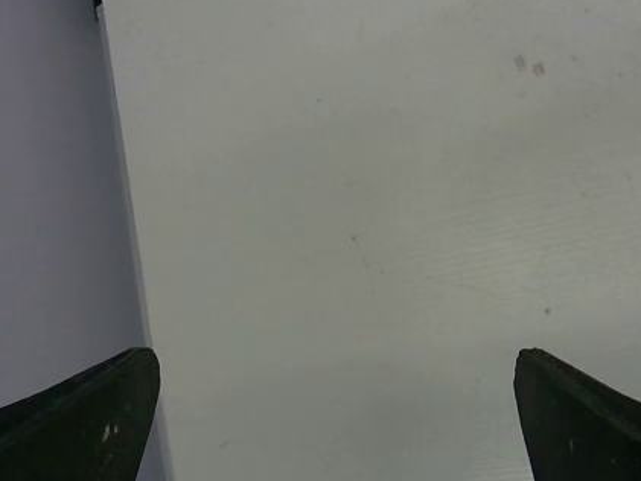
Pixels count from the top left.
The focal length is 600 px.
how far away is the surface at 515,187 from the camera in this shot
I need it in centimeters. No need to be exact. The depth is 33 cm.
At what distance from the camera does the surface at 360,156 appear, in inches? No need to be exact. I'd estimate 15 in.
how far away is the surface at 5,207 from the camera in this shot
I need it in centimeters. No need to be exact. It's roughly 42 cm from the lens.
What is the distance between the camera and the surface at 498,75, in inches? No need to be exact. Somewhere near 13 in.
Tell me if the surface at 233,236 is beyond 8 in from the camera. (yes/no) yes
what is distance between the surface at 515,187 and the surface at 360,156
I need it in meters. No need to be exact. I'd say 0.10 m.
